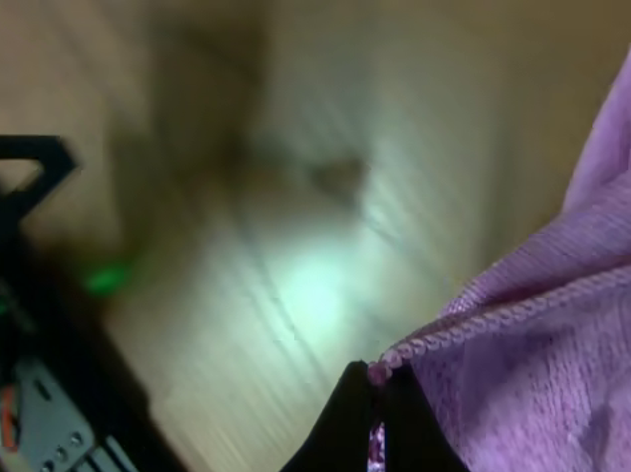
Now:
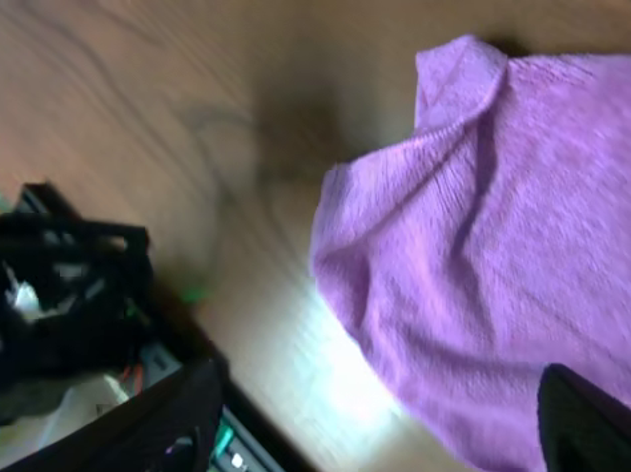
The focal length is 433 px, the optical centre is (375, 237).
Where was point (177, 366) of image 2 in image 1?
[66, 400]
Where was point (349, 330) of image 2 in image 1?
hidden
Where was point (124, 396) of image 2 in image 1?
out of view
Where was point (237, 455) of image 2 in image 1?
out of view
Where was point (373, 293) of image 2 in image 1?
hidden
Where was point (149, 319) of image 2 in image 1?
[37, 322]
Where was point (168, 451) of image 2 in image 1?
on the gripper
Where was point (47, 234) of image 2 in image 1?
moved
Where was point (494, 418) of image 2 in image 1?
out of view
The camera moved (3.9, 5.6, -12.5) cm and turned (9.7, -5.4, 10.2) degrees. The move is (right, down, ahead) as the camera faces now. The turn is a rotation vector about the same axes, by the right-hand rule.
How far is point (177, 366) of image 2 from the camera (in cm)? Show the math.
In image 1: (66, 400)
Lens distortion: small
Corrected for the turn = (66, 400) rotated by (-9.7, 5.4, -10.2) degrees = (140, 529)
Parallax in y = 529 - 366 = 163 px
Pixels from centre = 529 - 237 = 292 px
Depth = (focal length × move down - pixels from centre × move ahead) / parallax = (433 × 5.6 - 292 × (-12.5)) / 163 = (2424.8 - (-3650)) / 163 = 6074.8 / 163 = 37.3 cm
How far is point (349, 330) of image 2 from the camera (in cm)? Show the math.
In image 1: hidden, so can't triangulate
Depth ≈ 31.5 cm
